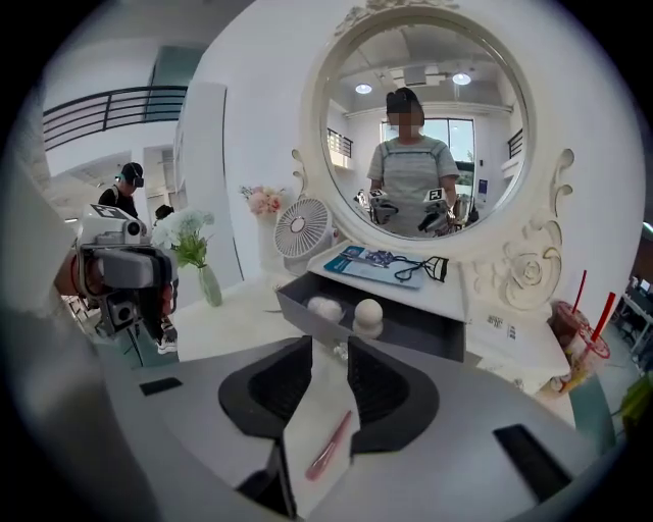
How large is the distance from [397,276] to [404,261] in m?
0.054

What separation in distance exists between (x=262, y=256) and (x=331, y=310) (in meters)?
0.407

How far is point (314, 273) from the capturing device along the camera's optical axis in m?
0.271

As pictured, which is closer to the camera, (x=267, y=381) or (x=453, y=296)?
(x=267, y=381)

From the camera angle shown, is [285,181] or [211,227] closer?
[285,181]

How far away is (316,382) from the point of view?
0.215 meters

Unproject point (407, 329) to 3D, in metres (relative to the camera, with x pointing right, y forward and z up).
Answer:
(0.116, 0.203, -0.100)

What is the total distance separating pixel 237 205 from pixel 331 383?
960 millimetres

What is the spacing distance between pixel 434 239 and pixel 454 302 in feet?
0.543

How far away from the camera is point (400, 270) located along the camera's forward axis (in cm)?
21.9

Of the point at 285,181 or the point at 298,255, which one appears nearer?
the point at 298,255

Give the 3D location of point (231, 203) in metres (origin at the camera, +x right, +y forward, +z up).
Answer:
(-0.627, 0.852, 0.379)

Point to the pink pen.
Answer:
(329, 446)

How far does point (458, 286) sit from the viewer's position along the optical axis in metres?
0.176

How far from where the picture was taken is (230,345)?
27.6 cm

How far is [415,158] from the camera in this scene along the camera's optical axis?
0.637 m

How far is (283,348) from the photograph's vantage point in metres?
0.085

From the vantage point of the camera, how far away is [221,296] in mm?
409
